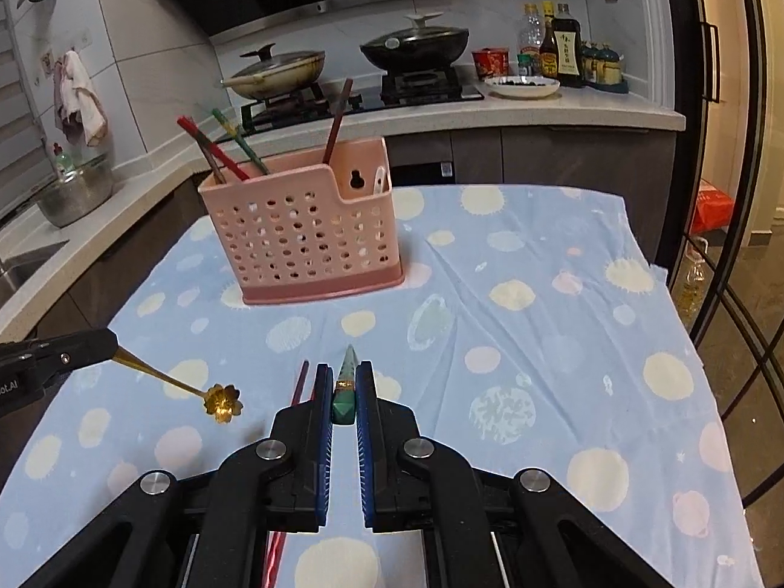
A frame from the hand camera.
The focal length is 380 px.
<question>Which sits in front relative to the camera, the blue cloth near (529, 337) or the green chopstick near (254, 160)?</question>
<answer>Measured from the camera, the closer of the blue cloth near (529, 337) and the green chopstick near (254, 160) is the blue cloth.</answer>
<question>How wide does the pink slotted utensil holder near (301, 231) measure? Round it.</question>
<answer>The physical width of the pink slotted utensil holder near (301, 231) comes out to 18 cm.</answer>
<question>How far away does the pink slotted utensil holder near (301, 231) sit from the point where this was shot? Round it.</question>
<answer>Along the camera's viewing axis, the pink slotted utensil holder near (301, 231) is 36 cm out.</answer>
